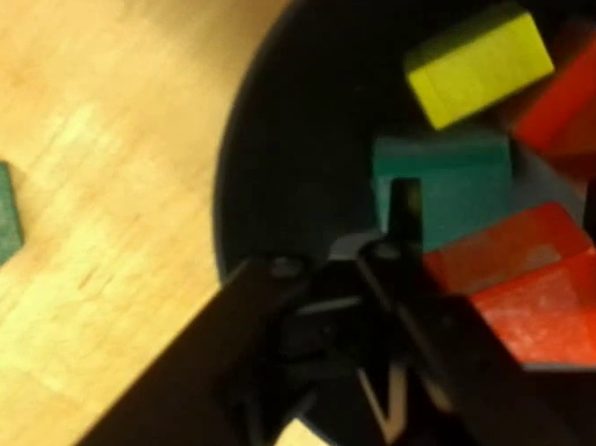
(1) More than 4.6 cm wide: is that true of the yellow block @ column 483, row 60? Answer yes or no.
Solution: no
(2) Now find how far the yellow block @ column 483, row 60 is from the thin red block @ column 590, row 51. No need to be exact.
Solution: roughly 3 cm
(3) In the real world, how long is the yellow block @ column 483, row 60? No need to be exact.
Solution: I'd guess 4 cm.
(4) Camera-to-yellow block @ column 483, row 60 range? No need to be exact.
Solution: Looks like 17 cm.
